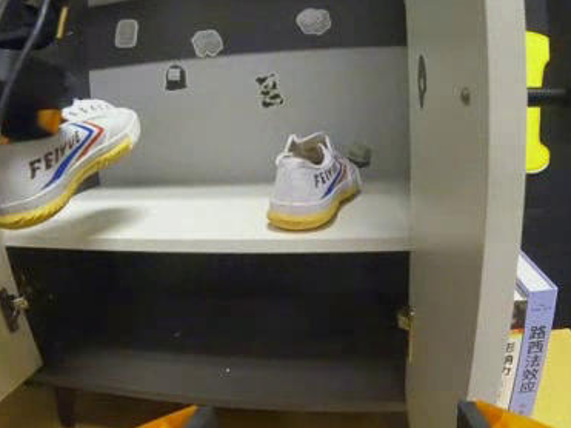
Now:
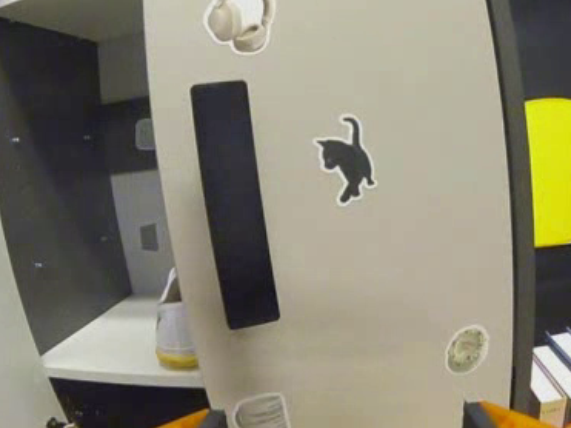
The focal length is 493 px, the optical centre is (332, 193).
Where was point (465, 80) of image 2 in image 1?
moved
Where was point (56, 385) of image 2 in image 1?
[11, 255]
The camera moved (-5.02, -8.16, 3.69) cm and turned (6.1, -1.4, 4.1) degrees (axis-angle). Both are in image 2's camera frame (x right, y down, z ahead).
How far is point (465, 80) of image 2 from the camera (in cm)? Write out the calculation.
In image 1: it moved, so can't triangulate
Depth ≈ 35.4 cm
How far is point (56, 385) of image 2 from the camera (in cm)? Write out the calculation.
In image 1: (11, 255)
Lens distortion: too large to triangulate
Depth ≈ 45.7 cm
